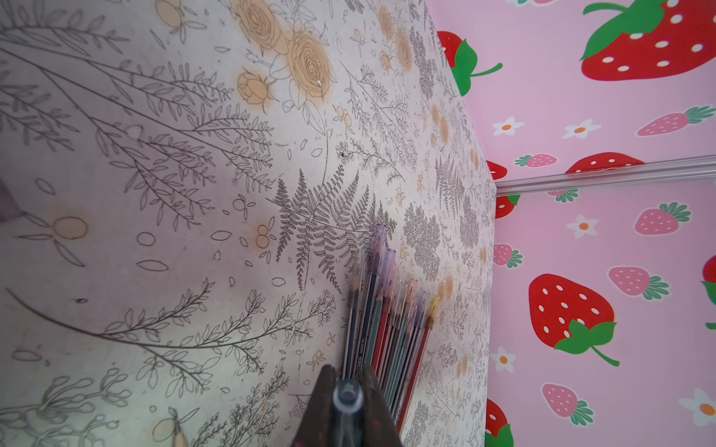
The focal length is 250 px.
depth at the point at (374, 284) - 23 cm
closer to viewer the point at (400, 155) vs the point at (71, 156) - The point at (71, 156)
measured depth of the point at (209, 124) - 13 cm
the point at (248, 387)-the point at (614, 210) closer to camera - The point at (248, 387)
point-to-point distance the point at (262, 175)–the point at (71, 156) - 8 cm
